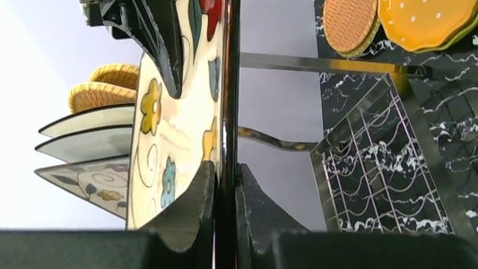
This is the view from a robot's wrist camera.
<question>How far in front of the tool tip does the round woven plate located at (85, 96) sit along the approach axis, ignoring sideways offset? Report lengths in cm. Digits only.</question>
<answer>22.2</answer>
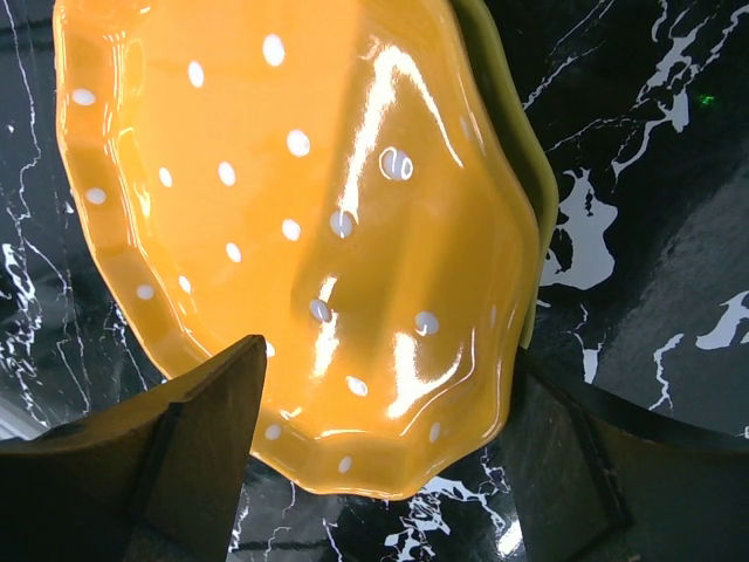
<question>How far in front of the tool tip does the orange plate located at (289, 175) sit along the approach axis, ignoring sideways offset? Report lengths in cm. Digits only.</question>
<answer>3.9</answer>
